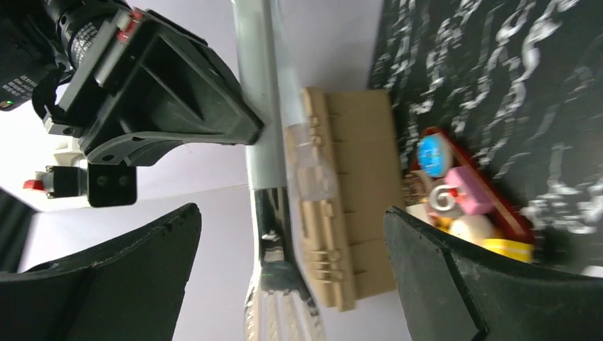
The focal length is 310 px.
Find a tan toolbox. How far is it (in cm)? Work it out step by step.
Location: (346, 259)
Opposite edges: (347, 310), (354, 92)
Size in the image = sqrt((354 - 347)^2 + (310 - 92)^2) = 218 px
Real size ≈ 42.4 cm
Depth = focal length * real size / size in the image = 310 * 42.4 / 218 = 60.3 cm
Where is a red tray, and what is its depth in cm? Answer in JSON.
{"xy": [513, 224], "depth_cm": 36.6}
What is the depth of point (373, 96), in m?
0.634
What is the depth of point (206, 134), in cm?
16.9
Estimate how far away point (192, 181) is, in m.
0.938
